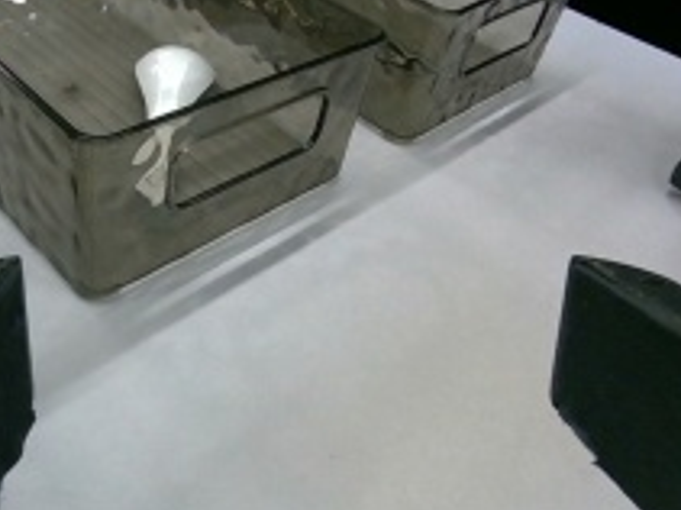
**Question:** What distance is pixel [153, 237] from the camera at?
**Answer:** 26.0 cm

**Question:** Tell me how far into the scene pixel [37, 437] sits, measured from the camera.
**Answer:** 21.4 cm

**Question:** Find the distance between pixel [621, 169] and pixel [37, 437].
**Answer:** 34.0 cm

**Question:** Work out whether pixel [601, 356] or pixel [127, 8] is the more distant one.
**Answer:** pixel [127, 8]

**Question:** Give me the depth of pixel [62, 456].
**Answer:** 21.3 cm

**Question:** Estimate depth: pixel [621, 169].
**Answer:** 41.6 cm

